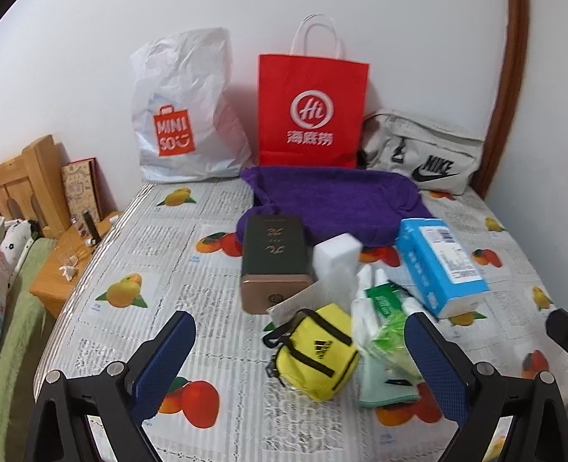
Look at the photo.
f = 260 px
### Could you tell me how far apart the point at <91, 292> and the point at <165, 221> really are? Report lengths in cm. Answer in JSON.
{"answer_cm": 18.9}

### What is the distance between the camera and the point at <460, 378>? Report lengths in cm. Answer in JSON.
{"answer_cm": 5.6}

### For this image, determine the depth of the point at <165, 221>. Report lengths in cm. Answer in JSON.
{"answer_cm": 43.5}

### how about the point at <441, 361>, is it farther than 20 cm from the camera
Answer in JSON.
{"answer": false}

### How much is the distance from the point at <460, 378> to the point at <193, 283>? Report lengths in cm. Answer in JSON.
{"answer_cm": 33.1}

